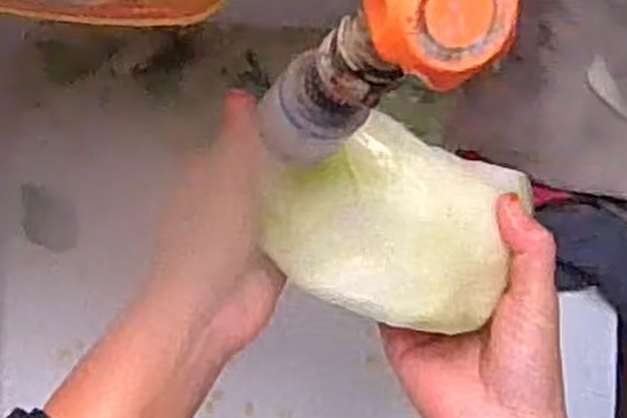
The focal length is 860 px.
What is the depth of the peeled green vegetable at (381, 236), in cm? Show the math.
Opposite edges: (271, 170), (508, 273)
True span ≈ 13.0 cm
Span in the image = √((508 - 271)² + (273 - 170)²) = 258 px
Depth = focal length × true span / span in the image = 860 × 13.0 / 258 = 43.3 cm
